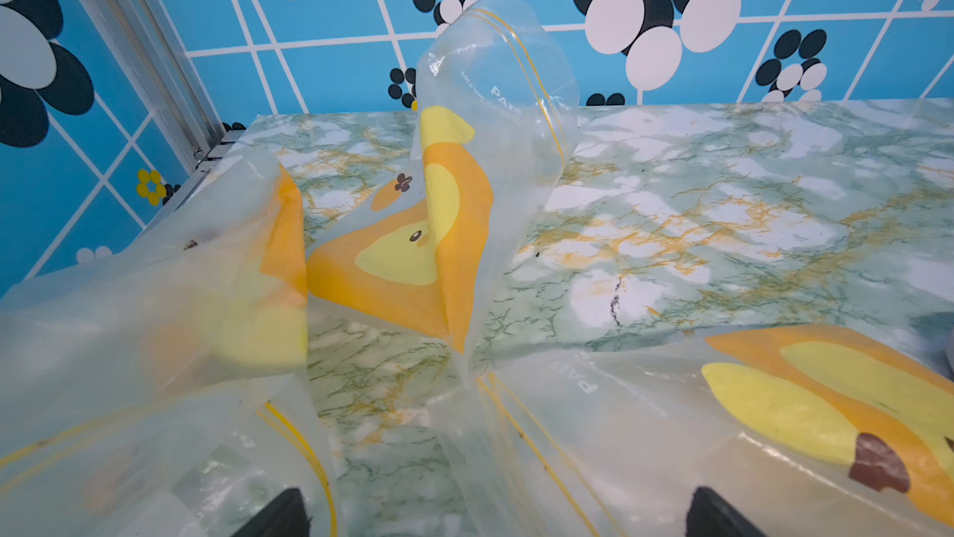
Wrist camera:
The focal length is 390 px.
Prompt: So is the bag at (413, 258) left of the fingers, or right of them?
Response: left

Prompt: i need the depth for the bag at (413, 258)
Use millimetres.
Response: 188

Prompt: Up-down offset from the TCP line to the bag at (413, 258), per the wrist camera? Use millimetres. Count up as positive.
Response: 15

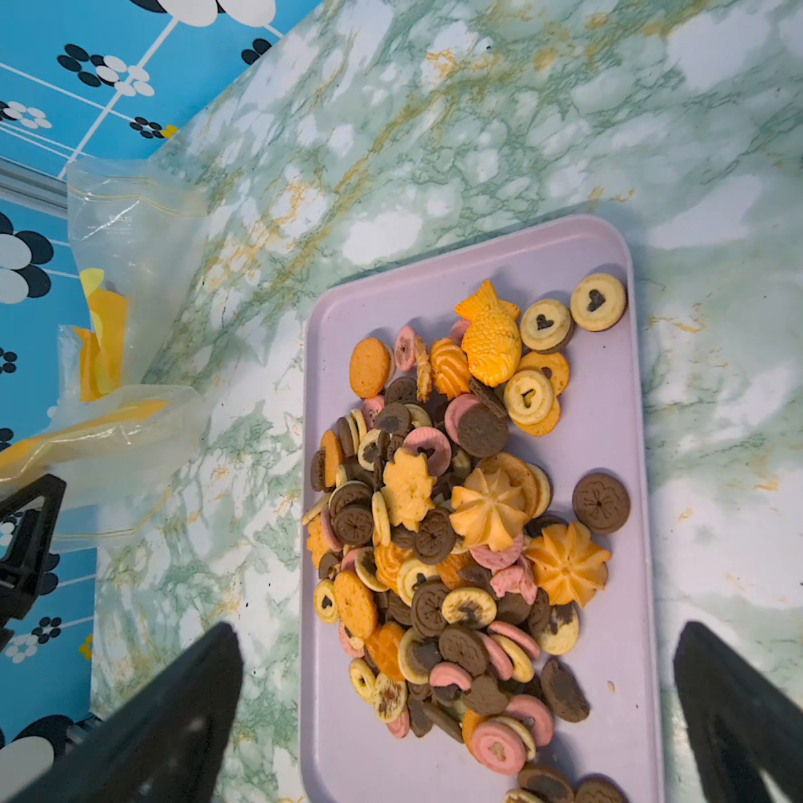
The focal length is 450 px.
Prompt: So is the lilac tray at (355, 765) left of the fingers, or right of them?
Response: left

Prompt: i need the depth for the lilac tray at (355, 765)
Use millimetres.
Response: 322

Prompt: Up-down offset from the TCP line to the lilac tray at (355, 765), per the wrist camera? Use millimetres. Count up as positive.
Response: -279

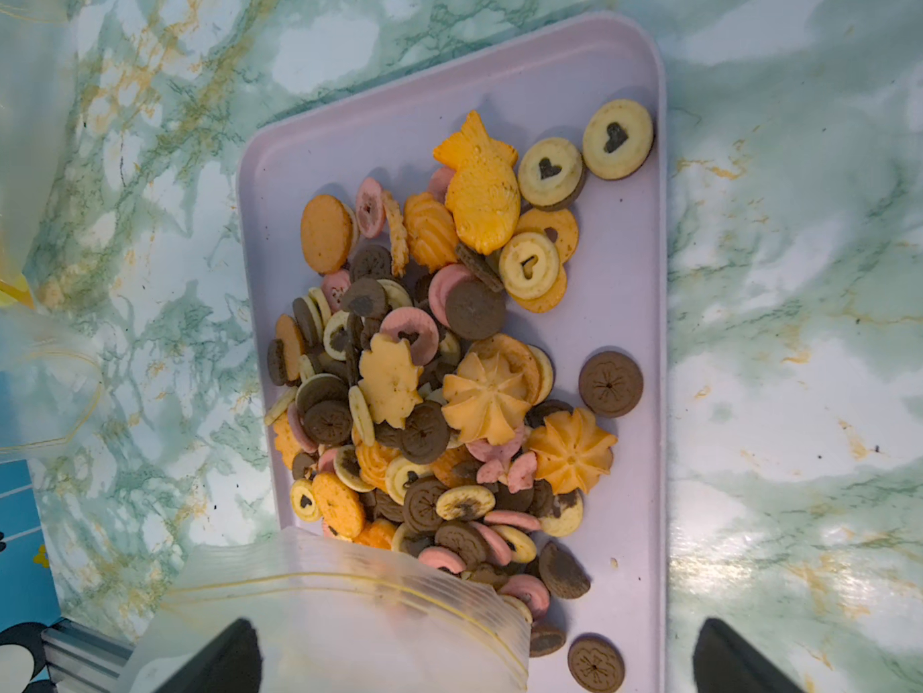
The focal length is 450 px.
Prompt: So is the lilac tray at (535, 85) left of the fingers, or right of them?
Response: right

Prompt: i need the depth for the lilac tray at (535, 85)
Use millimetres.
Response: 219

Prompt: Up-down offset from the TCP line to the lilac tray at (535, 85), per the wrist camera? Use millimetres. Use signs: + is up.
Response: 114

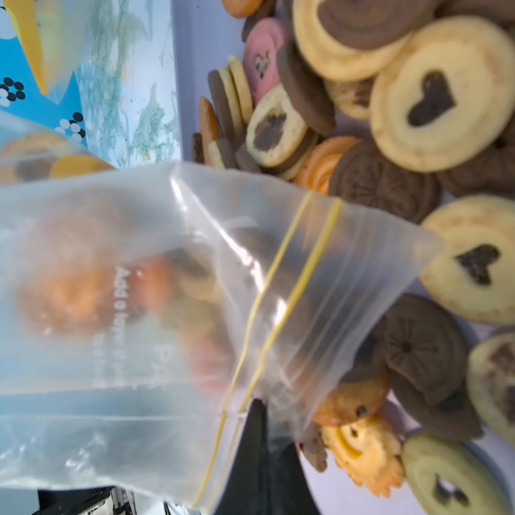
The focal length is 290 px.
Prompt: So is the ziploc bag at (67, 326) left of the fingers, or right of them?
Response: left

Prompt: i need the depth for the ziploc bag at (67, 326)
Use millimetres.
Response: 81

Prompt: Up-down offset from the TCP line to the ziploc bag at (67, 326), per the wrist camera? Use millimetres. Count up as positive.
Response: 34

